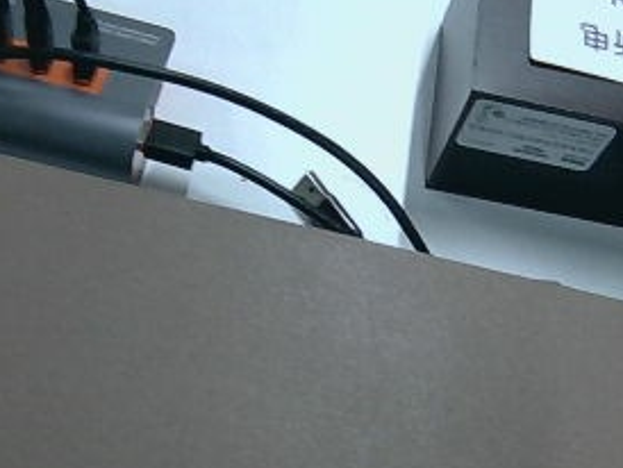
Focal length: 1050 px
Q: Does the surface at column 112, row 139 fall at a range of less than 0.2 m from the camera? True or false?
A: false
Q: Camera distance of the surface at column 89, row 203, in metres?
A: Roughly 0.276 m.
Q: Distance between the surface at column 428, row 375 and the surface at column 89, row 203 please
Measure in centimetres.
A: Close to 9.8 cm.
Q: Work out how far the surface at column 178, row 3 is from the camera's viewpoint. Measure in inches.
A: The surface at column 178, row 3 sits about 17.0 in away.
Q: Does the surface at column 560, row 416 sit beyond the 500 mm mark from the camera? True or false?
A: false
